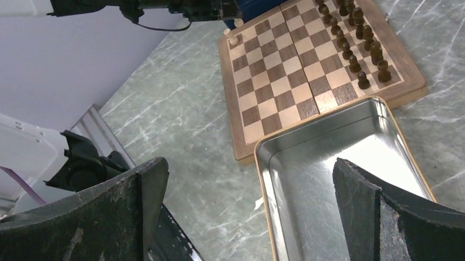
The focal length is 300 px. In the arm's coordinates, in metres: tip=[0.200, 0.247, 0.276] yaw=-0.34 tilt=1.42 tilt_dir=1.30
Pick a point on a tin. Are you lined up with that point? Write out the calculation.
Tin: pixel (322, 183)
Going straight down, the gripper lands at: (347, 246)
Gap right in the image ≈ -0.020 m
Gap up in the image ≈ 0.082 m
Image right, in the arm's axes = (cos(yaw), sin(yaw)) = (cos(-0.34), sin(-0.34)) = (0.943, -0.333)
Image up, in the arm's axes = (-sin(yaw), cos(yaw)) = (0.333, 0.943)
Move = gap right × image right + gap up × image up = -0.020 × (0.943, -0.333) + 0.082 × (0.333, 0.943) = (0.008, 0.084) m
New position = tip + move = (0.200, 0.247) + (0.008, 0.084) = (0.208, 0.331) m
Length of the move = √(0.008² + 0.084²) = 0.084 m
Lined up (within 0.02 m)? 0.084 ≥ 0.02, so no
